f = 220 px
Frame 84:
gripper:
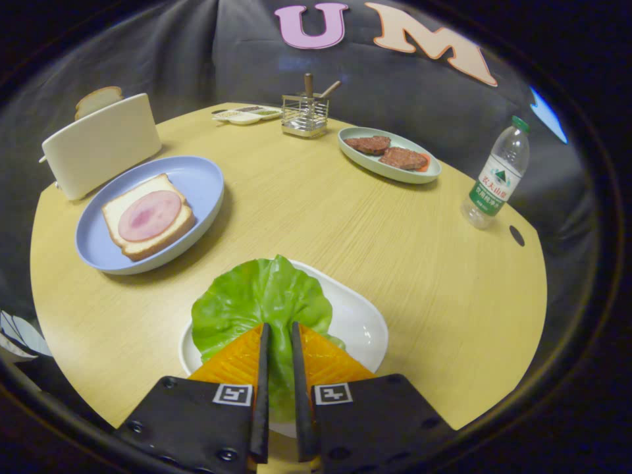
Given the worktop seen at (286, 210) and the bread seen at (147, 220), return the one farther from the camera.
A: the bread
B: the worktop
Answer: B: the worktop
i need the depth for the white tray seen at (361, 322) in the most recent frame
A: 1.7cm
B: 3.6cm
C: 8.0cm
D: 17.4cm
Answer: D: 17.4cm
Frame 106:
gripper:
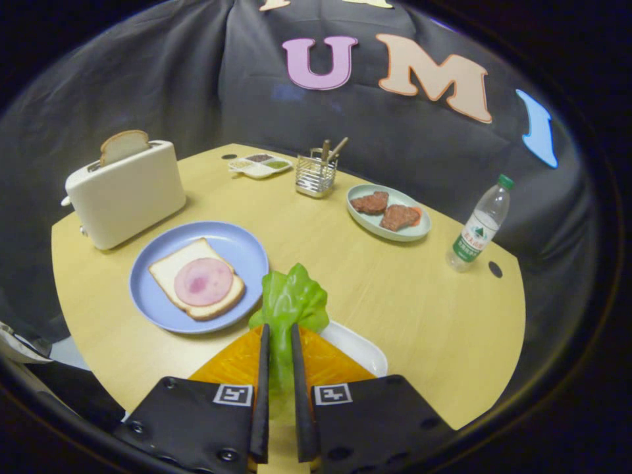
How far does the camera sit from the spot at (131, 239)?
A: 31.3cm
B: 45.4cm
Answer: A: 31.3cm
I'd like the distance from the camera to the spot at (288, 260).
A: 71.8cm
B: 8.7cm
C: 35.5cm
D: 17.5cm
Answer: C: 35.5cm
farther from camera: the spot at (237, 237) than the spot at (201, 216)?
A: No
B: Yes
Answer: A: No
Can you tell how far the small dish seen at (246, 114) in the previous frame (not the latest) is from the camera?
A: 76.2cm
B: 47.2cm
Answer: B: 47.2cm
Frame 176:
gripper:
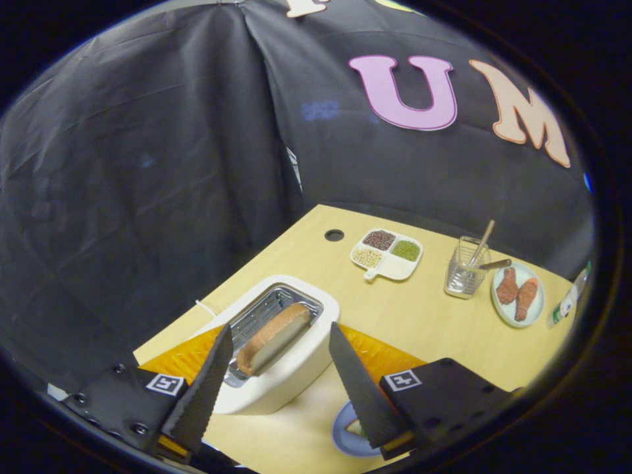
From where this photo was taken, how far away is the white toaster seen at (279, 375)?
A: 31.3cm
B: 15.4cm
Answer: B: 15.4cm
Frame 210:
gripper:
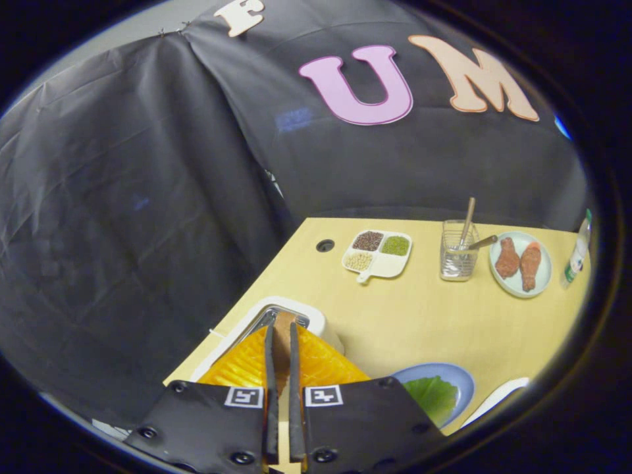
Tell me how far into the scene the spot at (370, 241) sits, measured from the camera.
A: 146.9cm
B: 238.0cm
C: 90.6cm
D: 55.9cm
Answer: D: 55.9cm
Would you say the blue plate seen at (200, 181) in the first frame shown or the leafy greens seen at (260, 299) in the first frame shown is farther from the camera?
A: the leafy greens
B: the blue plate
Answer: B: the blue plate
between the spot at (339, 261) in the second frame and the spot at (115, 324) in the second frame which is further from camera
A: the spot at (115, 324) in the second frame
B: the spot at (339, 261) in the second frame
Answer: B: the spot at (339, 261) in the second frame
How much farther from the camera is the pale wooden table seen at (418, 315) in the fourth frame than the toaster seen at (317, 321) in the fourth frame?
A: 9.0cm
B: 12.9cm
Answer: B: 12.9cm
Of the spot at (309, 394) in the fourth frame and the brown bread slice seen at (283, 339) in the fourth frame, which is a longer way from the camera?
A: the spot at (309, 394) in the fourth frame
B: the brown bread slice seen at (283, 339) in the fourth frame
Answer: B: the brown bread slice seen at (283, 339) in the fourth frame
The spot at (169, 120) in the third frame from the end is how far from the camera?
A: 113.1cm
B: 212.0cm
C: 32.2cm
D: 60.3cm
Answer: D: 60.3cm
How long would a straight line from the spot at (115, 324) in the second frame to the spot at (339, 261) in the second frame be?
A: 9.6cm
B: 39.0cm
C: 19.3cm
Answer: B: 39.0cm
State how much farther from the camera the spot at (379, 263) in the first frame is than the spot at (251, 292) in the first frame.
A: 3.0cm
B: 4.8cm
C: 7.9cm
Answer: C: 7.9cm
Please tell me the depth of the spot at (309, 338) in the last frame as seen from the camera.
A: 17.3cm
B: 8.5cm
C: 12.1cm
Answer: C: 12.1cm
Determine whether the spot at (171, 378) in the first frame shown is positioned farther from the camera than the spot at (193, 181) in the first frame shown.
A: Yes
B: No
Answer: B: No
